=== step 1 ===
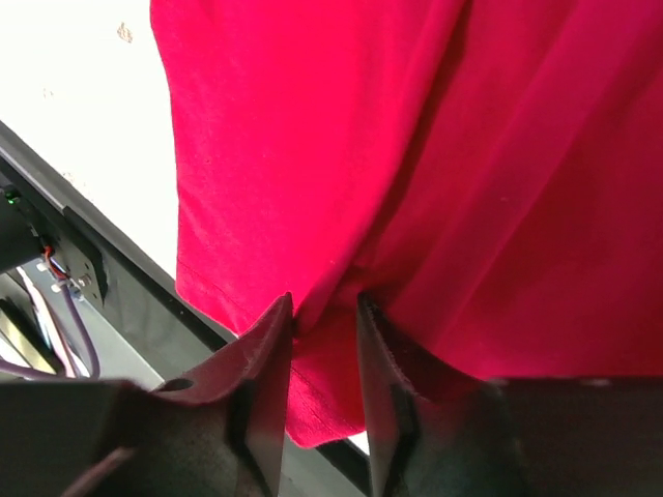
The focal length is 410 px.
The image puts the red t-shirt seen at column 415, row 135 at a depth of 107 mm.
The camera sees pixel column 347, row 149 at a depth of 122 mm.
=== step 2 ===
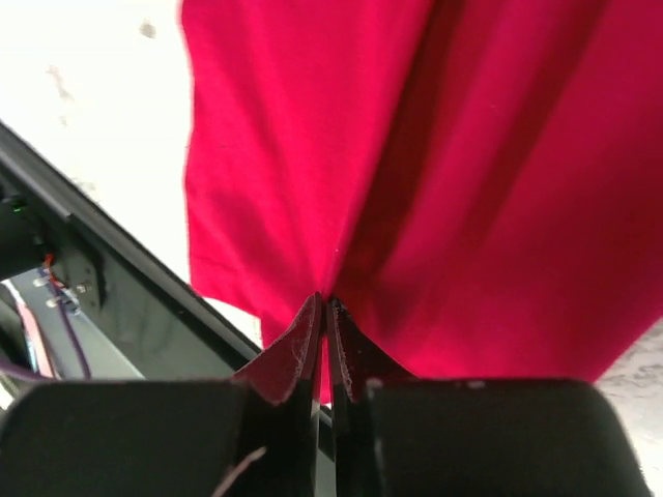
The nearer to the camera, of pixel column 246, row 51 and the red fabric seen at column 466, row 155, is the red fabric seen at column 466, row 155.
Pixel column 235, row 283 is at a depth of 201 mm.
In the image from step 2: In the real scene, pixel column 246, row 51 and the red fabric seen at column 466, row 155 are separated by 80 mm, point to point.
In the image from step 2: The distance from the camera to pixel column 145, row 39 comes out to 187 mm.
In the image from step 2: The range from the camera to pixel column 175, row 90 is 189 mm.
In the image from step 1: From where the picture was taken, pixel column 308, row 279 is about 158 mm away.
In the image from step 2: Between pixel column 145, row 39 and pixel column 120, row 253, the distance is 175 mm.
